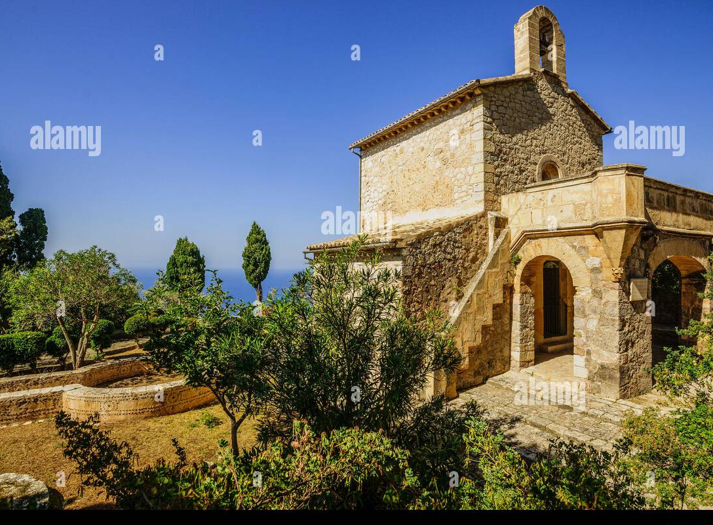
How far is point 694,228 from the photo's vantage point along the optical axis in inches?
392

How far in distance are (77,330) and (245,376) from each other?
16319 mm

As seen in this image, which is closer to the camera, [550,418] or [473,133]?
[550,418]

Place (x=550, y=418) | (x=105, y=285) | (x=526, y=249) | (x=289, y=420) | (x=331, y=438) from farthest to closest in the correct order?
(x=105, y=285), (x=526, y=249), (x=550, y=418), (x=289, y=420), (x=331, y=438)

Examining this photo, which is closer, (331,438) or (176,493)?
(176,493)

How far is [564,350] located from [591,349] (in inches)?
175

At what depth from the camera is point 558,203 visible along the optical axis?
925cm

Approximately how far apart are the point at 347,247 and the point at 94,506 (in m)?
6.38

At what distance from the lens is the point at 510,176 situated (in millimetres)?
11155

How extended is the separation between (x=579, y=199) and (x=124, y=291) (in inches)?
702

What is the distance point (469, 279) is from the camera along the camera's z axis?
10.1 metres

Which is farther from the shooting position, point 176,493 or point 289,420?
point 289,420

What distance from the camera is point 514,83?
11.2m

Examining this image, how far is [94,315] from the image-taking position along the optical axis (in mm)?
15276

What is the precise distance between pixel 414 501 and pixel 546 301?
12.1m

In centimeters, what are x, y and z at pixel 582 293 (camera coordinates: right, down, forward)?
(585, 79, 875)

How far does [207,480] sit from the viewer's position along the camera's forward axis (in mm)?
3123

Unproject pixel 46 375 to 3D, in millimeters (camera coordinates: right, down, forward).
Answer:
(-10579, 3842, 11654)

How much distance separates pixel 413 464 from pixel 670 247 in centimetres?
988

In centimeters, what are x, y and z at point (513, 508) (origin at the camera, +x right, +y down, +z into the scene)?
(141, 219, 308)

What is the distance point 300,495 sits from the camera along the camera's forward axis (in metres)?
3.31

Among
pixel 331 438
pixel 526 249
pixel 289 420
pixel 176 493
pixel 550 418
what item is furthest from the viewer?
pixel 526 249

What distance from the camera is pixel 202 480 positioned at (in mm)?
3200
